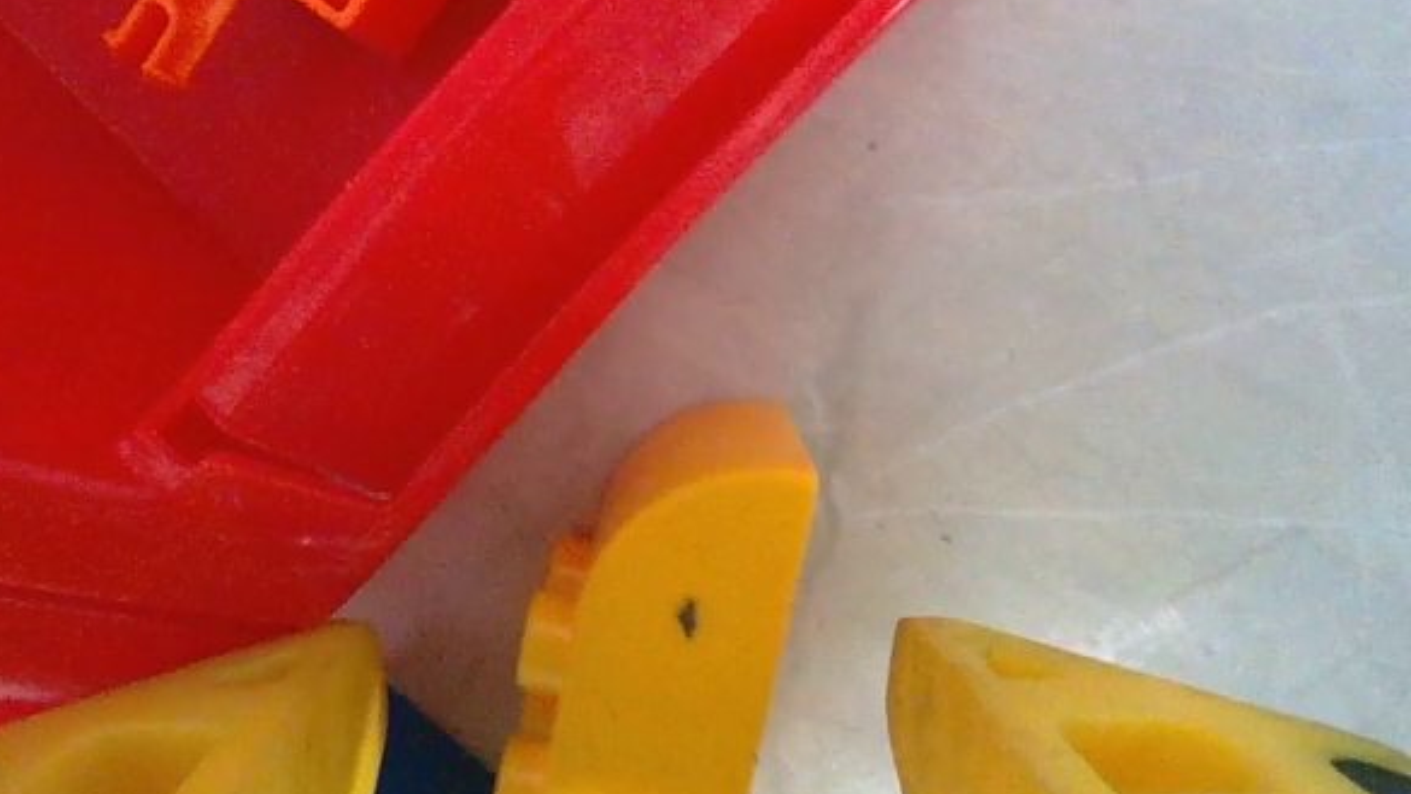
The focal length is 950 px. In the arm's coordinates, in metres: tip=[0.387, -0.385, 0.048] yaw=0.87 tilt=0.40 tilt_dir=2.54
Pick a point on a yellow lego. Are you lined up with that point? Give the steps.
Yellow lego: at (657, 621)
Going straight down, the gripper lands at: (633, 671)
Gap right in the image: about 0.003 m
Gap up in the image: about 0.008 m
Image right, in the arm's axes = (cos(yaw), sin(yaw)) = (cos(0.87), sin(0.87)) = (0.645, 0.764)
Image up, in the arm's axes = (-sin(yaw), cos(yaw)) = (-0.764, 0.645)
Move = gap right * image right + gap up * image up = 0.003 * (0.645, 0.764) + 0.008 * (-0.764, 0.645) = (-0.004, 0.007) m
Target = tip + move = (0.387, -0.385) + (-0.004, 0.007) = (0.383, -0.378) m
Length of the move = sqrt((-0.004)^2 + 0.007^2) = 0.008 m
Lined up (within 0.02 m)? 0.008 < 0.02, so yes
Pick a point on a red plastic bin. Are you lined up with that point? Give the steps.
Red plastic bin: at (319, 310)
Going straight down, the gripper lands at: (633, 671)
Gap right in the image: about -0.020 m
Gap up in the image: about 0.037 m
Image right, in the arm's axes = (cos(yaw), sin(yaw)) = (cos(0.87), sin(0.87)) = (0.645, 0.764)
Image up, in the arm's axes = (-sin(yaw), cos(yaw)) = (-0.764, 0.645)
Move = gap right * image right + gap up * image up = -0.020 * (0.645, 0.764) + 0.037 * (-0.764, 0.645) = (-0.041, 0.009) m
Target = tip + move = (0.387, -0.385) + (-0.041, 0.009) = (0.346, -0.376) m
Length of the move = sqrt((-0.041)^2 + 0.009^2) = 0.042 m
Lined up (within 0.02 m)? 0.042 >= 0.02, so no
